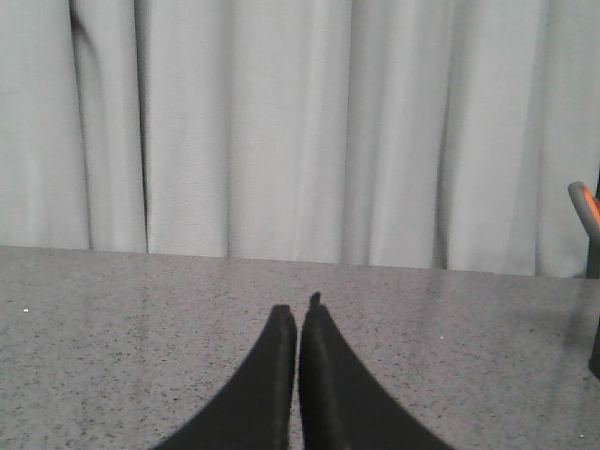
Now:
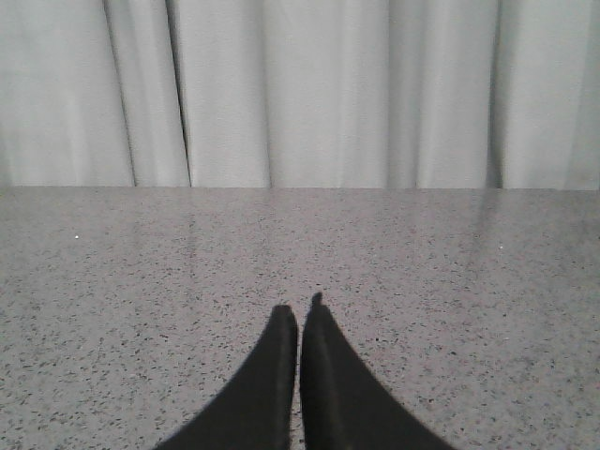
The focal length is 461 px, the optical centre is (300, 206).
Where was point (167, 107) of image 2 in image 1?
[130, 174]
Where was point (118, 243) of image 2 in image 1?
[67, 317]
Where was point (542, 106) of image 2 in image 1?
[483, 196]
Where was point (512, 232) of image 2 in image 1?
[452, 319]
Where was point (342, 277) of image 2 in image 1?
hidden
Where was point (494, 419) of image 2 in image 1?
out of view
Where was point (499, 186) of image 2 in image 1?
[444, 267]
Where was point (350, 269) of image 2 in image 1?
hidden
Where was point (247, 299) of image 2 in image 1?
[194, 388]
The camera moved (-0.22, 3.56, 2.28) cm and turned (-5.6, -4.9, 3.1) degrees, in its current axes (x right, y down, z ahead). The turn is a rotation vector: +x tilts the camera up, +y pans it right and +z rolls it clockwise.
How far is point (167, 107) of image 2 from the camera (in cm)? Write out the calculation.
In image 1: (130, 174)
Lens distortion: small
With the camera's turn undone = (130, 174) rotated by (5.6, 4.9, -3.1) degrees = (169, 138)
Shift in y = 138 - 107 = 31 px
Pixels from centre = 138 - 206 = -68 px
Depth = (focal length * move down - pixels from centre * move ahead) / shift = (461 * 3.56 - (-68) * 2.28) / 31 = (1641.16 - (-155.04)) / 31 = 1796.2 / 31 = 57.9 cm
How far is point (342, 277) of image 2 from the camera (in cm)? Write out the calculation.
In image 1: hidden, so can't triangulate
Depth ~ 37.7 cm
